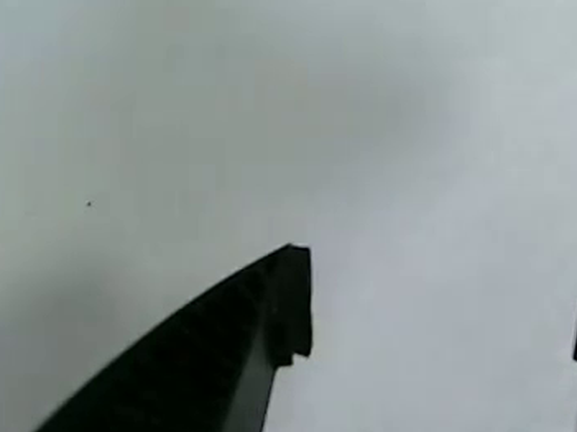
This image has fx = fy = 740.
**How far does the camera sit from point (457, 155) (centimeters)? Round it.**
Approx. 19 centimeters.

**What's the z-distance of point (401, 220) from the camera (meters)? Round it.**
Approx. 0.19 meters.

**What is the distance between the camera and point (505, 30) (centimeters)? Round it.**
Approx. 19 centimeters.

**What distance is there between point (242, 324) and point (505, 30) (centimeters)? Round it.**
Approx. 12 centimeters.

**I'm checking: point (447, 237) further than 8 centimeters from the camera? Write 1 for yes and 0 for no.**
1

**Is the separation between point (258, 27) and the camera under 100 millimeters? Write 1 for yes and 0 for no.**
0

